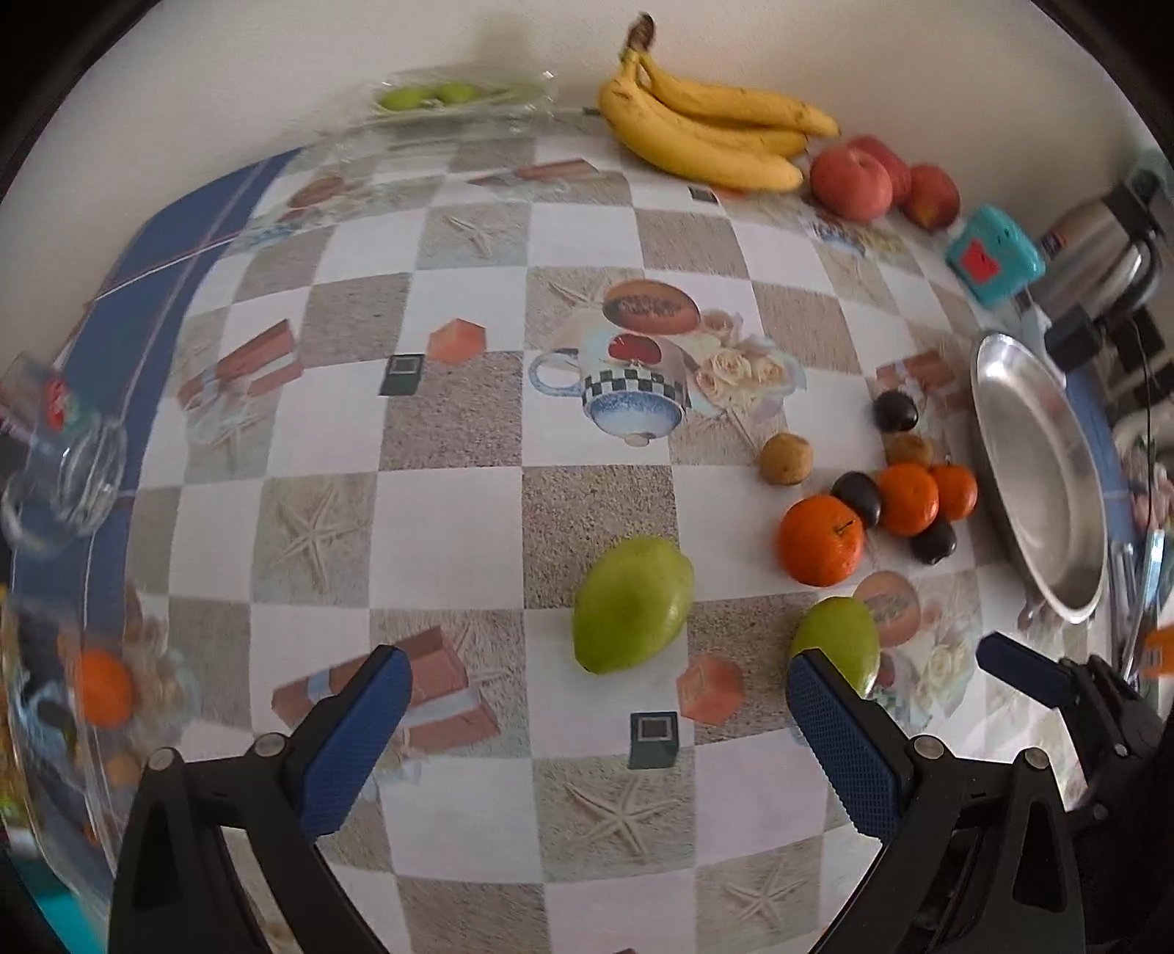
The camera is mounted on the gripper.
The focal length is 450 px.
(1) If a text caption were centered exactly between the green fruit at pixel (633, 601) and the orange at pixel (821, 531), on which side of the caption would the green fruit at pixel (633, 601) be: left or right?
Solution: left
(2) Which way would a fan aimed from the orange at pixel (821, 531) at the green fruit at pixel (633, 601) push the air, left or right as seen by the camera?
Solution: left
